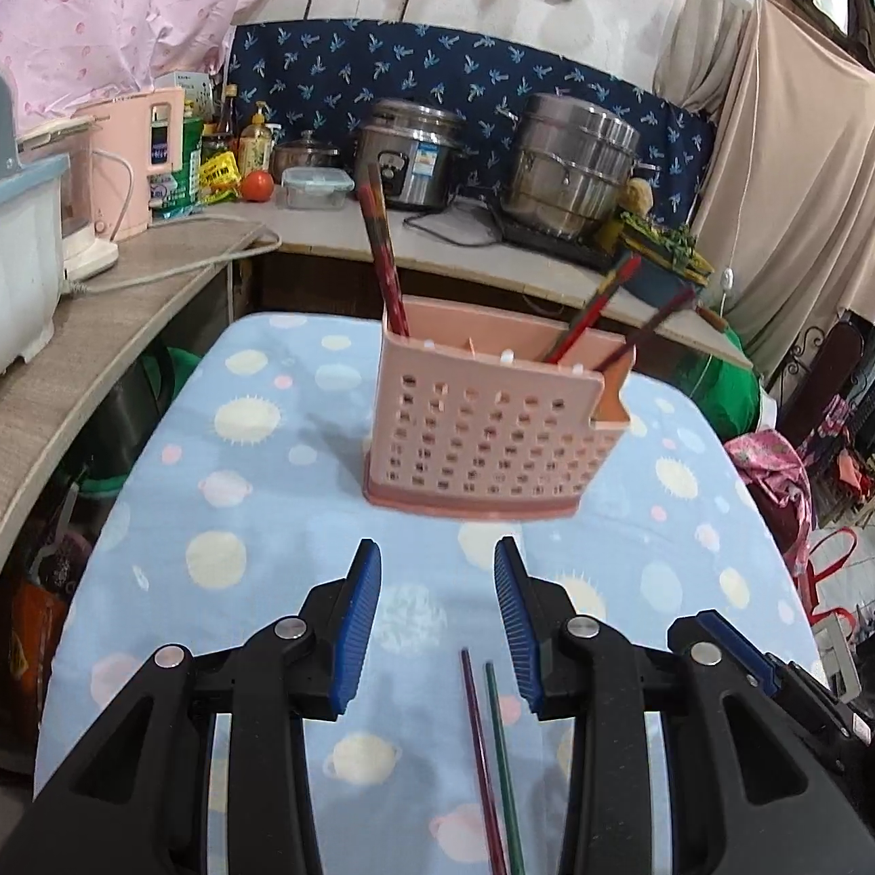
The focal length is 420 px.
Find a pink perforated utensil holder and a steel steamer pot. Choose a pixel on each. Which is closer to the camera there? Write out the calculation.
Pink perforated utensil holder: pixel (474, 436), depth ≈ 26.9 cm
Steel steamer pot: pixel (576, 151), depth ≈ 66.8 cm
Compare the depths: 26.9 < 66.8
Closer to the camera: pink perforated utensil holder
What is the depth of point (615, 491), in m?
0.381
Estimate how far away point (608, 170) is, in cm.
69.4
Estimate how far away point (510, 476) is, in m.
0.300
